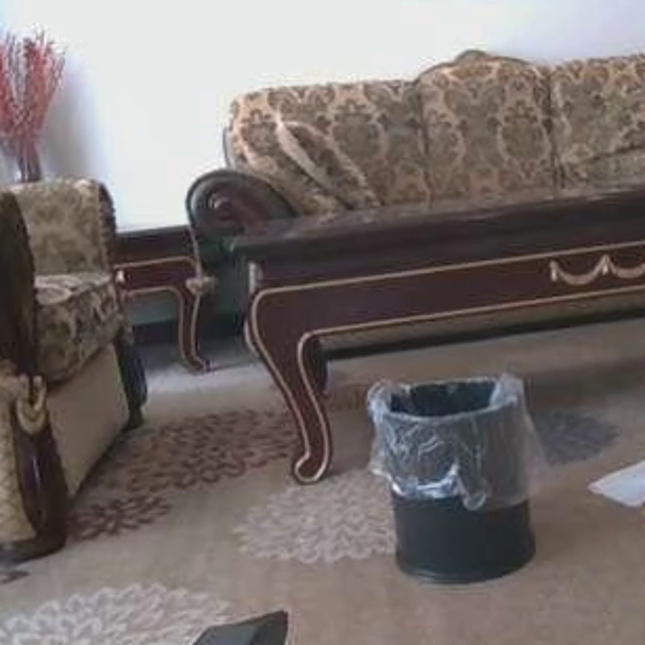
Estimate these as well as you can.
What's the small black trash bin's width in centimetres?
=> 20.3 cm.
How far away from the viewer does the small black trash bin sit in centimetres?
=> 118.6 cm.
